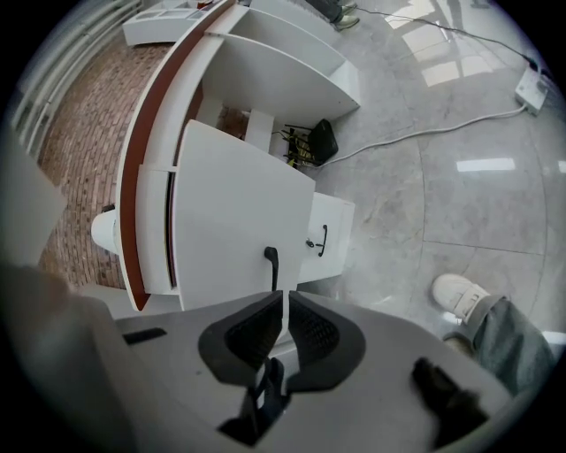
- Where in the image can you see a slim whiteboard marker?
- I don't see any slim whiteboard marker in this image.
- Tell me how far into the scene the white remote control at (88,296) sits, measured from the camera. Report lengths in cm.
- No white remote control in view, so I can't say.
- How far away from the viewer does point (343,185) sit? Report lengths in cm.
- Around 59.4 cm.
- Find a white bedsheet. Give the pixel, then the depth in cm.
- I can't see the white bedsheet here.
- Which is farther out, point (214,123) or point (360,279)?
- Farther: point (214,123)
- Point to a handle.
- (323,241)
